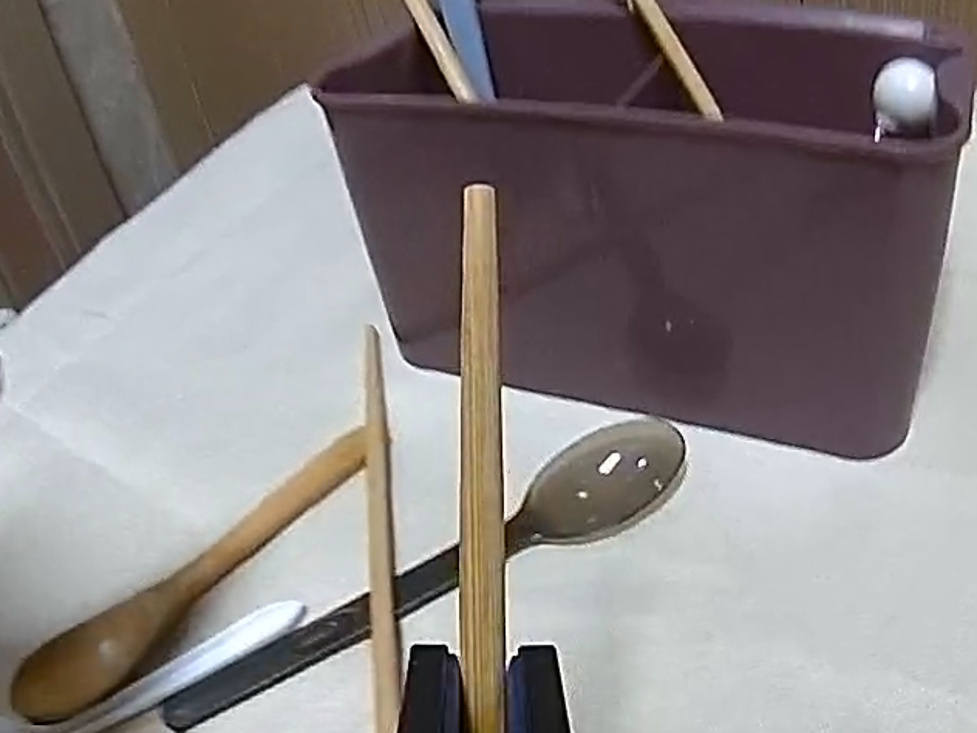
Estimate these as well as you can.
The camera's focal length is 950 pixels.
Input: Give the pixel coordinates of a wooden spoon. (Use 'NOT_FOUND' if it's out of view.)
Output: (192,594)
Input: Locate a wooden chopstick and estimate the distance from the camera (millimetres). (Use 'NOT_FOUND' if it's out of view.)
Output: (481,456), 136mm
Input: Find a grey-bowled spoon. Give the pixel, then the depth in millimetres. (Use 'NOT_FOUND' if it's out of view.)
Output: (594,481), 270mm
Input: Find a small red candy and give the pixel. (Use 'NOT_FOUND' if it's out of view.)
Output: NOT_FOUND
